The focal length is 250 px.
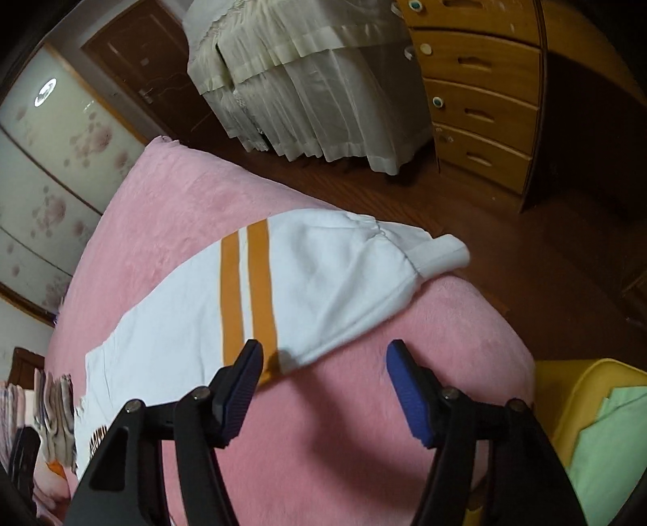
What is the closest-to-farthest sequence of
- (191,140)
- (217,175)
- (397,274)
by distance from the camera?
(397,274), (217,175), (191,140)

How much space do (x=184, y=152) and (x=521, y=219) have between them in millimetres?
972

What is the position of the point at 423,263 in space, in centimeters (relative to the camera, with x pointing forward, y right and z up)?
(13.3, 5.6, 0.9)

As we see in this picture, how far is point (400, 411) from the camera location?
0.103m

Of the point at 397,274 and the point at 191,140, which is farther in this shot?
the point at 191,140

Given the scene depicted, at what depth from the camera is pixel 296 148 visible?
3.491 feet

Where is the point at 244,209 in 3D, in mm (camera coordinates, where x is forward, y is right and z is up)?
(240, -84, 72)

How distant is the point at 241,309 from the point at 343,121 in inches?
32.70

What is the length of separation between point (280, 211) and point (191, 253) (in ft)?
0.363

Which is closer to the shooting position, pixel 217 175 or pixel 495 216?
pixel 217 175

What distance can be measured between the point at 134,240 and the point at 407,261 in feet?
1.551

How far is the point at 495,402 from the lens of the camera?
0.293 feet

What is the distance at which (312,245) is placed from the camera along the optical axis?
0.176 meters

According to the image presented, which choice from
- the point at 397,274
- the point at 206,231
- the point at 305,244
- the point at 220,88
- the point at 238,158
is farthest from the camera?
the point at 238,158

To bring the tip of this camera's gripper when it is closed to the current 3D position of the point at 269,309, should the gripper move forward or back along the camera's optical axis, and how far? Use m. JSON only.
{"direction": "forward", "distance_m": 0.027}

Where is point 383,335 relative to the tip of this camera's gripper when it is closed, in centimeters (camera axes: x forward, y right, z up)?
(-0.5, 2.9, 0.7)

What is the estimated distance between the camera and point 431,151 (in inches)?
32.93

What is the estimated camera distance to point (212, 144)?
192.9 centimetres

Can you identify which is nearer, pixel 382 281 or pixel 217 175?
pixel 382 281

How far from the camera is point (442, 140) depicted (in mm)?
638

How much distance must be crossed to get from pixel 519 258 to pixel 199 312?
774 millimetres

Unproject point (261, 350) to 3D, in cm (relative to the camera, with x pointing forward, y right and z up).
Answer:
(11.5, -3.1, -3.5)

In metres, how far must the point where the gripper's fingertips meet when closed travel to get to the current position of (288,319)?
0.030

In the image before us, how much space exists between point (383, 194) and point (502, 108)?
528mm

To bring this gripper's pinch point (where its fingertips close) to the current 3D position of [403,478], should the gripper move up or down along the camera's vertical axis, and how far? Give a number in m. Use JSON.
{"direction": "down", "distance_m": 0.060}

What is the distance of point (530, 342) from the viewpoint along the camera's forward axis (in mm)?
468

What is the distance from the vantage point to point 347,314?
130 mm
